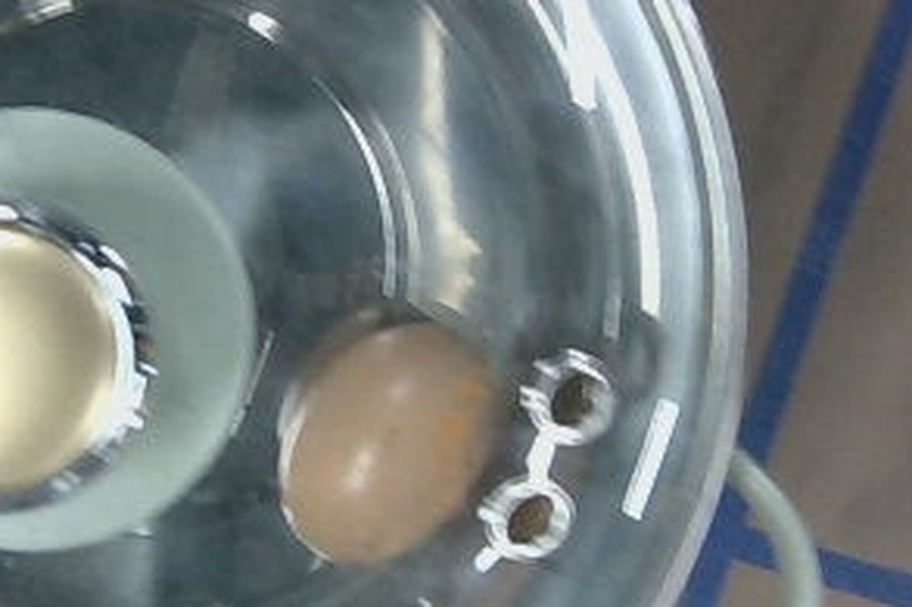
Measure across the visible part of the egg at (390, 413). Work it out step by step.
True size ≈ 5.2 cm
Endpoints: (390, 325), (390, 558)
Apparent size = 558 - 325 = 233 px
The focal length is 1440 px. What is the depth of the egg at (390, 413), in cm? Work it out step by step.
Depth = focal length * true size / apparent size = 1440 * 5.2 / 233 = 32.1 cm
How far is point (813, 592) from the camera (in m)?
0.277
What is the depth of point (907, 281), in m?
0.384
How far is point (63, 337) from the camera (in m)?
0.195
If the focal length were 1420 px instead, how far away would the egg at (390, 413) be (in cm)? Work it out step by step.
Depth = focal length * true size / apparent size = 1420 * 5.2 / 233 = 31.7 cm
